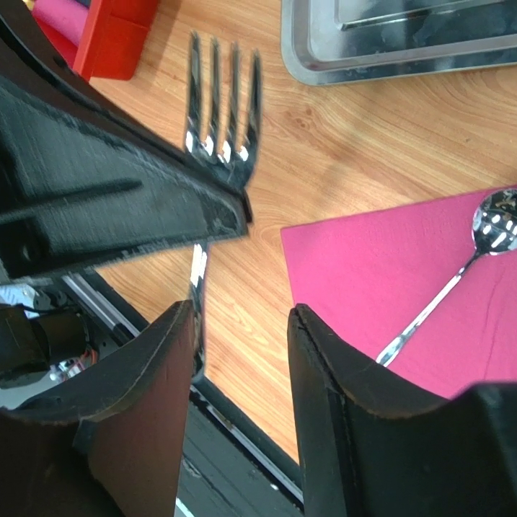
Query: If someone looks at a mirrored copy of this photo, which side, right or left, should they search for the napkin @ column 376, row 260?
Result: left
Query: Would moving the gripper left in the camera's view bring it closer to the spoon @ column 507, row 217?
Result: no
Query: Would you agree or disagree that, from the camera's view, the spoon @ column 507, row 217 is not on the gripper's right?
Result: disagree
